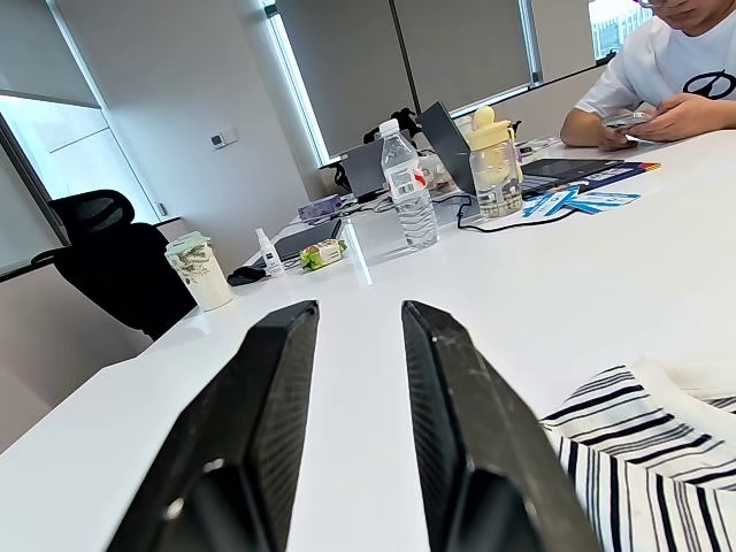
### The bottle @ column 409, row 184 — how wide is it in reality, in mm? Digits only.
56

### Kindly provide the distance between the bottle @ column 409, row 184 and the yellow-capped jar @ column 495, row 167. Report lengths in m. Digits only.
0.161

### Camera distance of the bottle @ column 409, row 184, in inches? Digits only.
22.8

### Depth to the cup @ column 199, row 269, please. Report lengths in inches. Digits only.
26.5

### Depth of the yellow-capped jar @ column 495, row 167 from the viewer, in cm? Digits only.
61.1

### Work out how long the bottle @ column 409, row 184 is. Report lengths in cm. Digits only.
21.8

